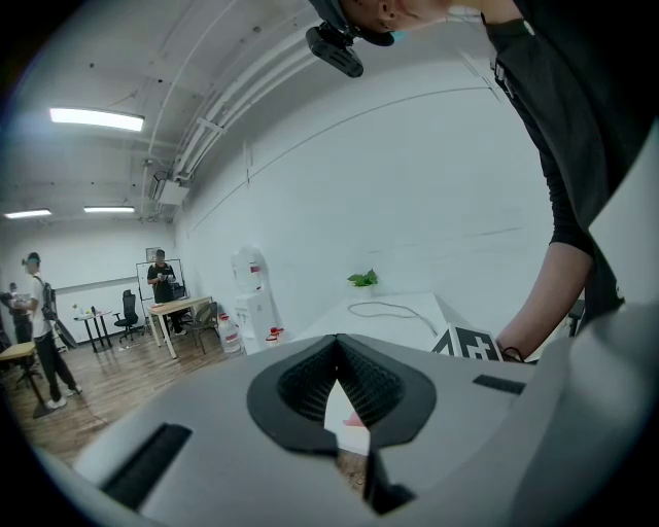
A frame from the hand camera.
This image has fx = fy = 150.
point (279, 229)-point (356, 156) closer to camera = Point (356, 156)
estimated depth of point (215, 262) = 2.16 m
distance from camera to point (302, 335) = 0.66 m
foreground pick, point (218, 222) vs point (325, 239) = Point (325, 239)
